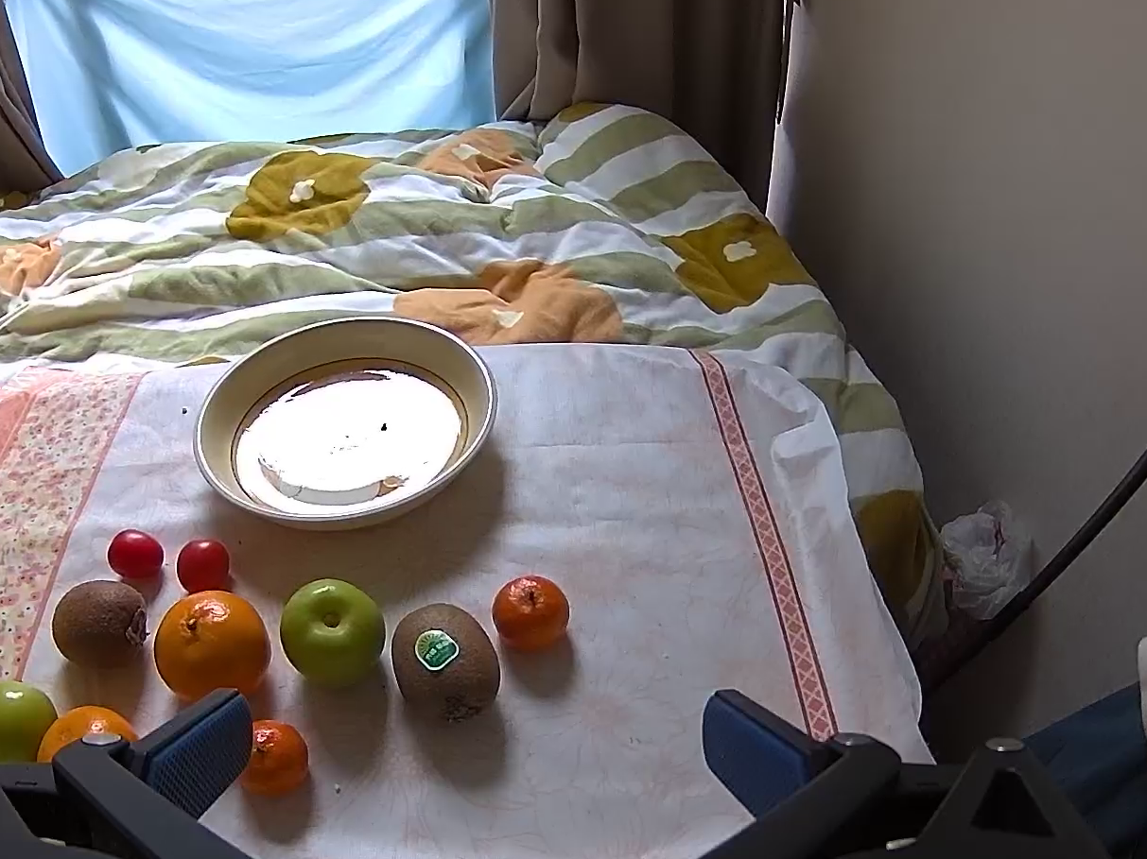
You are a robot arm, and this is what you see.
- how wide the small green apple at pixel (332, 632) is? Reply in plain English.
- 5.2 cm wide.
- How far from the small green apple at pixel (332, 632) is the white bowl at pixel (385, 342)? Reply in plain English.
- It's about 26.2 cm.
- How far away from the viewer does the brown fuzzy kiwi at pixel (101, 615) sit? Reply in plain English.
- It's about 34.3 cm away.
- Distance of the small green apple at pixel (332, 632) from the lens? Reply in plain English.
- Maybe 32.9 cm.
